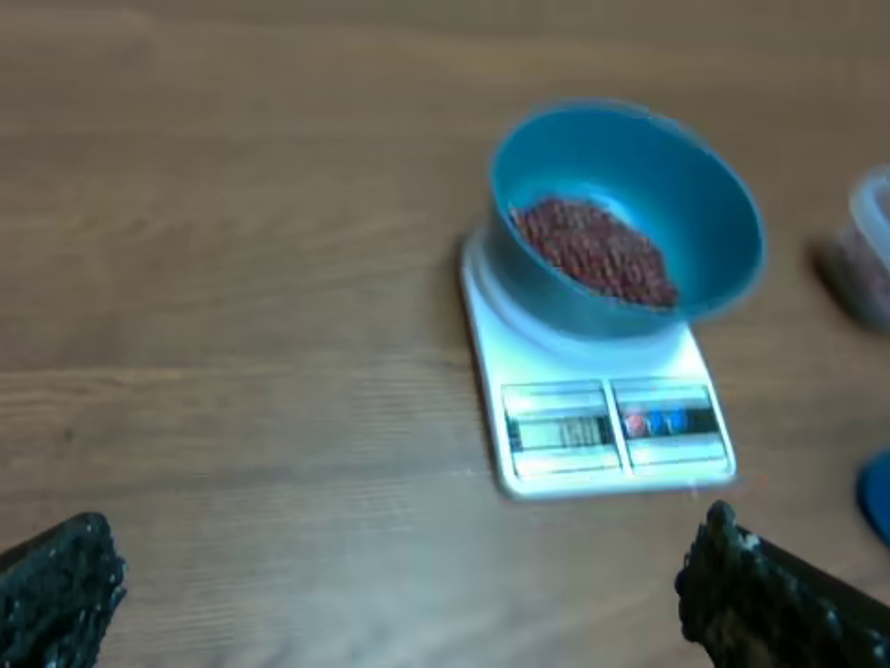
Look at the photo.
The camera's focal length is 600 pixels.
Question: On which side, left or right, of the fingers is the blue bowl at (599,151)?
Answer: To bring the tool in line with the blue bowl at (599,151), nudge it right.

Question: Ignoring left-right and up-down, how far ahead of the fingers along the tool axis is the blue bowl at (599,151) (centimeters)?
Answer: The remaining forward travel before the fingers are even with the blue bowl at (599,151) is 36.2 cm.

